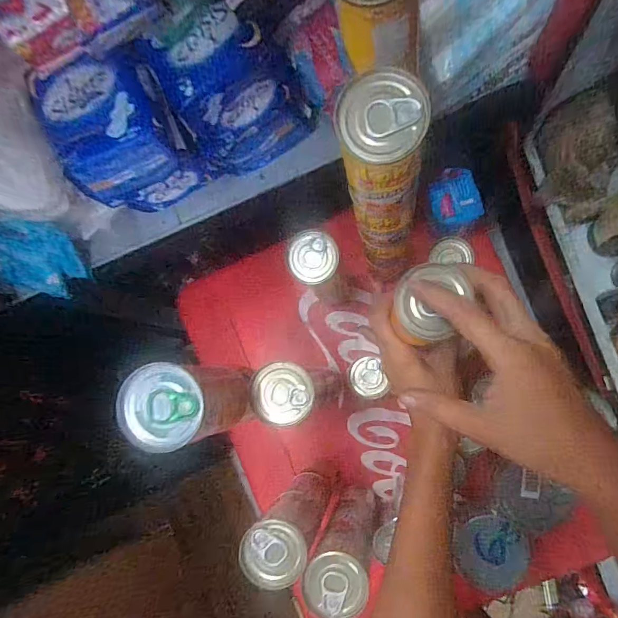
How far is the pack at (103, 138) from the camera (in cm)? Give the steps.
Opposite edges: (64, 65), (126, 203)
True size: about 14.6 cm
Size in pixels = sqrt((126 - 64)^2 + (203 - 65)^2) = 151 px
Focal length: about 400 px
Distance from the camera = focal length * true size / size in pixels = 400 * 14.6 / 151 = 38.7 cm
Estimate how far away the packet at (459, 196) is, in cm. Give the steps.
Opposite edges: (455, 167), (455, 232)
True size: about 7.9 cm
Size in pixels = 232 - 167 = 65 px
Distance from the camera = focal length * true size / size in pixels = 400 * 7.9 / 65 = 48.6 cm
